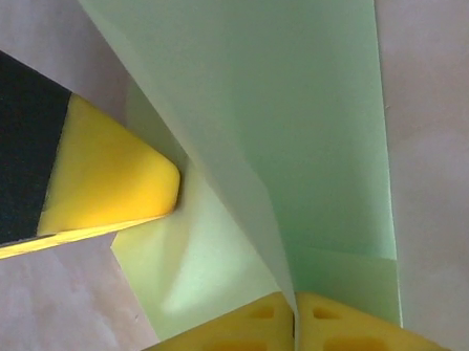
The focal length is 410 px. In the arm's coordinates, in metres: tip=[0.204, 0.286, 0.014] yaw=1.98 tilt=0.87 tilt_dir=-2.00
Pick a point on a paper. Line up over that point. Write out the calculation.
Paper: at (269, 60)
Spot straight below the gripper: (304, 310)
Gap right in the image ≈ -0.010 m
Gap up in the image ≈ 0.063 m
Image right, in the arm's axes = (cos(yaw), sin(yaw)) = (cos(1.98), sin(1.98)) = (-0.398, 0.917)
Image up, in the arm's axes = (-sin(yaw), cos(yaw)) = (-0.917, -0.398)
Move = gap right × image right + gap up × image up = -0.010 × (-0.398, 0.917) + 0.063 × (-0.917, -0.398) = (-0.054, -0.034) m
Target = tip + move = (0.204, 0.286) + (-0.054, -0.034) = (0.150, 0.252) m
Length of the move = √((-0.054)² + (-0.034)²) = 0.064 m
Lined up before moving (within 0.02 m)? 0.064 ≥ 0.02, so no
